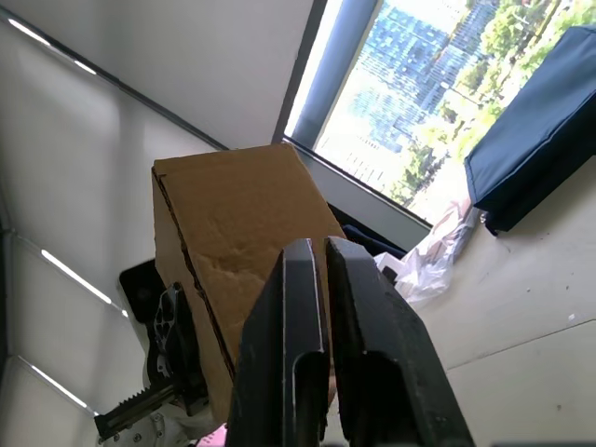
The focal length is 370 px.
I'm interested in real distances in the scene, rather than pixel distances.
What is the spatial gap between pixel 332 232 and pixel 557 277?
0.887 ft

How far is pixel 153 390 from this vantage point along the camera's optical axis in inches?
7.26

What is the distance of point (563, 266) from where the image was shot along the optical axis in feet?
1.003

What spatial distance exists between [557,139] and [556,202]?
0.073 metres

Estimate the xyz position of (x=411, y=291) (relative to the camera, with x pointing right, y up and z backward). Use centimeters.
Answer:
(19.3, -11.6, -62.1)

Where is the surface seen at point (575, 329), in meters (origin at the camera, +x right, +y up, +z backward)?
(0.198, -0.076, -0.257)

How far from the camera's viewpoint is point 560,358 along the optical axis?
25.6 cm

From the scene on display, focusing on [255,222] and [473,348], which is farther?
[473,348]

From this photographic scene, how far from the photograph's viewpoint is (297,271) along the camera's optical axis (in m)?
0.076

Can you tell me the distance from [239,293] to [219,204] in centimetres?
3.6

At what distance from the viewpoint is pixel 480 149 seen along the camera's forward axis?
580 mm

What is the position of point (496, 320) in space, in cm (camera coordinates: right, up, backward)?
(19.9, -9.8, -36.1)

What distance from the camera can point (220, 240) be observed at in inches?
4.94

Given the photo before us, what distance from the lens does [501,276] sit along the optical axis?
1.320 ft

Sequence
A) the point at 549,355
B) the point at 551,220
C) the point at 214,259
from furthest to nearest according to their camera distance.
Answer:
the point at 551,220, the point at 549,355, the point at 214,259

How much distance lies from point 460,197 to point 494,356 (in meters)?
0.365

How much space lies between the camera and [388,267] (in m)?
0.672

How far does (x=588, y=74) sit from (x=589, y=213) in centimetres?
16.3

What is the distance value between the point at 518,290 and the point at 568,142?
0.176 m

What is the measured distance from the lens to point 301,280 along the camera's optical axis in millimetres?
73

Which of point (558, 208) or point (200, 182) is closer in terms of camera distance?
point (200, 182)

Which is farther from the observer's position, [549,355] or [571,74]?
[571,74]

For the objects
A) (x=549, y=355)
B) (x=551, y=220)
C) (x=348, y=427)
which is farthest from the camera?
(x=551, y=220)
